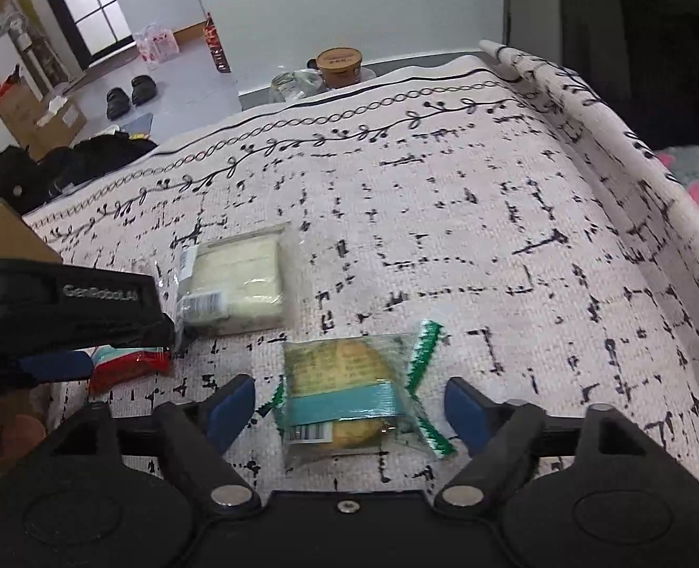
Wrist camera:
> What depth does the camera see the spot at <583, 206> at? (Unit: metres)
0.190 metres
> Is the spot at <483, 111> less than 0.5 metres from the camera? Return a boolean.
true
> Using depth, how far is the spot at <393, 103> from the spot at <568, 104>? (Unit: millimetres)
131 millimetres
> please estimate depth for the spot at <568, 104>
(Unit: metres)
0.204 metres
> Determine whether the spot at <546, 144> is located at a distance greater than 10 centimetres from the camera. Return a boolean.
true
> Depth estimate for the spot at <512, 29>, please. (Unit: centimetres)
100.0 centimetres
